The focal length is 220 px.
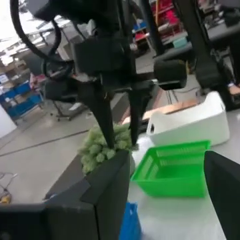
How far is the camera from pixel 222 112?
1.476ft

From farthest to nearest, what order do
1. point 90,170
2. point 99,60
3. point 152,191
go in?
point 90,170, point 152,191, point 99,60

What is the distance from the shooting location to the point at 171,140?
0.505 m

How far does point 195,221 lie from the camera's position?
345 millimetres

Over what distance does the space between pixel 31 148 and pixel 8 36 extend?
8.460 ft

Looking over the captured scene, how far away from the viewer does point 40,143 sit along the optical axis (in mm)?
4010

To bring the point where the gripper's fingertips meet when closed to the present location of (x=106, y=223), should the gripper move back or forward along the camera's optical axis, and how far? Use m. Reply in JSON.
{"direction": "back", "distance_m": 0.039}

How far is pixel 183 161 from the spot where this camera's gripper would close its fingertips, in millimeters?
395

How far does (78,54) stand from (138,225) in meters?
0.298

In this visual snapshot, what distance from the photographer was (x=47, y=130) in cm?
450.7

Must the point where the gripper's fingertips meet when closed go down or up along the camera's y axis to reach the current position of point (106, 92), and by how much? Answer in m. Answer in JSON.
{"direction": "up", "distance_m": 0.056}

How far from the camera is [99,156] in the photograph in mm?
495

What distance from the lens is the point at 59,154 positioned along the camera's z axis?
3.229 metres

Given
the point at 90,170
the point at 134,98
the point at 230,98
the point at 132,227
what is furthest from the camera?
the point at 230,98

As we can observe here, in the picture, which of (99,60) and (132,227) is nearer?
(99,60)

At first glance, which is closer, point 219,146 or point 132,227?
point 132,227

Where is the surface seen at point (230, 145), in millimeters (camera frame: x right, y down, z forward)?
(251, 58, 461)

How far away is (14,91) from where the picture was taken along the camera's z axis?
5.274 m

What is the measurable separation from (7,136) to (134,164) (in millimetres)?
5299

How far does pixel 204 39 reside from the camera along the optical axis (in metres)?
0.512

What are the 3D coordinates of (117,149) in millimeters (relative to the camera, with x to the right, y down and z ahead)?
(-5, 70, 514)

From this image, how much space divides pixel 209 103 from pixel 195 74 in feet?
0.311

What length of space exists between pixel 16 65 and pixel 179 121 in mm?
5323

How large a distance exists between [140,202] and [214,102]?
13.21 inches

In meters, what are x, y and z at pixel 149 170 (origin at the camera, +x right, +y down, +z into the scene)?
(0.069, 0.115, 0.487)

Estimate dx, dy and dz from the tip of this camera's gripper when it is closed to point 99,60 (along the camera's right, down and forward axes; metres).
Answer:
(-0.046, -0.085, 0.133)
